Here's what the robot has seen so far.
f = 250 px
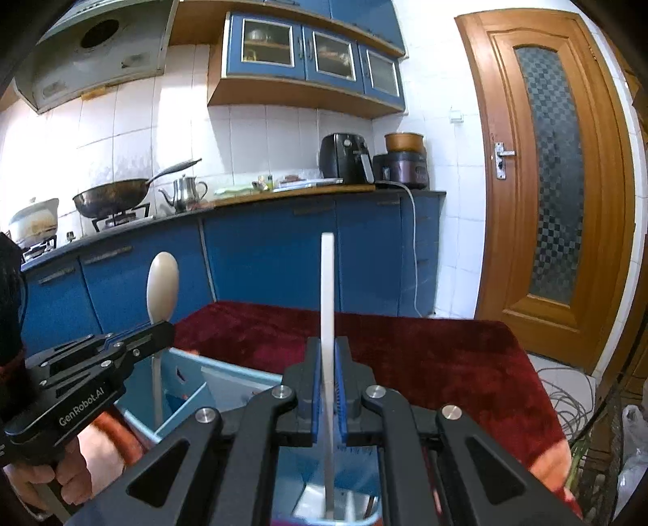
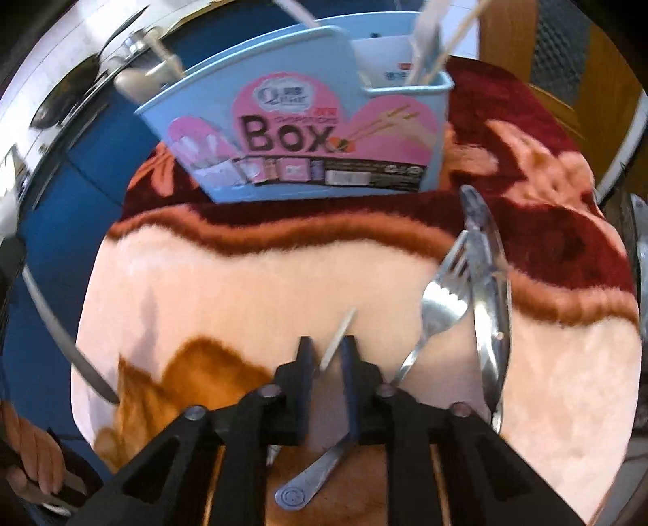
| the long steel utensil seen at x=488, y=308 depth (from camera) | 96mm. |
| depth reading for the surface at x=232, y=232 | 169mm. |
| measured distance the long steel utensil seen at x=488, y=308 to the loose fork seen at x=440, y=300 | 26mm. |
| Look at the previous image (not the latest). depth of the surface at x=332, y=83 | 899mm. |
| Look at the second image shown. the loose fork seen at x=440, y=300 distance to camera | 116mm. |
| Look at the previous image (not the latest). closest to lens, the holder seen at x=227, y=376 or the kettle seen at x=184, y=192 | The holder. |
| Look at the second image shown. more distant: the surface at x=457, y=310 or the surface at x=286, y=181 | The surface at x=286, y=181. |
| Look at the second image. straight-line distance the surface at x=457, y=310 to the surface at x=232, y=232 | 154mm. |
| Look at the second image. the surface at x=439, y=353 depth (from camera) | 110mm. |
